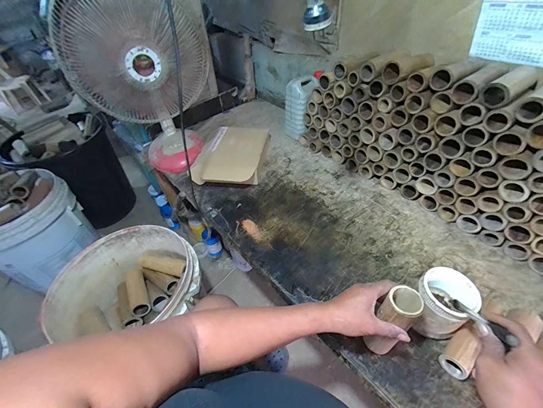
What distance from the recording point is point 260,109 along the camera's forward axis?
1.36m

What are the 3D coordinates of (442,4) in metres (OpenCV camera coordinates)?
(0.469, -0.545, 0.719)

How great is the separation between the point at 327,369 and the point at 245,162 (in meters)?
0.80

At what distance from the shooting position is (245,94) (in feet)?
4.55

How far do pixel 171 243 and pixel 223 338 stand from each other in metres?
0.60

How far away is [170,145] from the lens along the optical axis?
1.04 m

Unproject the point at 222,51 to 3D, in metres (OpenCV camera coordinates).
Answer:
(-0.308, -0.958, 1.649)

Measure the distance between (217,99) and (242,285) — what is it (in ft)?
2.94

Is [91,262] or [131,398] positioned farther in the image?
[91,262]

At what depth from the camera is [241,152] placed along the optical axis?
923 millimetres

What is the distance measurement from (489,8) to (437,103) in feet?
0.79

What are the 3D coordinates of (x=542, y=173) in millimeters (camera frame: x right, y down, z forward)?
(581, -66, 564)

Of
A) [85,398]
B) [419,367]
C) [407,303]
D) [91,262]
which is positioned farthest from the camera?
[91,262]

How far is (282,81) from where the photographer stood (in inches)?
52.12

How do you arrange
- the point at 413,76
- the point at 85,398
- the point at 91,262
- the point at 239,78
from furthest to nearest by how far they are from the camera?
the point at 239,78 > the point at 91,262 > the point at 413,76 > the point at 85,398

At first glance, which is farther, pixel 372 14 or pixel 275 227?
pixel 372 14

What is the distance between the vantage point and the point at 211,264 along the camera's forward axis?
133.3 centimetres

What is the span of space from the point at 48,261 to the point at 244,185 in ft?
2.94

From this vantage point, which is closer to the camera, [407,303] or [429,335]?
[407,303]

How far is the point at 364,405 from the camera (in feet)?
2.88

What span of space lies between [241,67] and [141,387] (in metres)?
1.44

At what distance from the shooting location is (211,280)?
1307mm

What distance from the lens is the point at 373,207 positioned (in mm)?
823
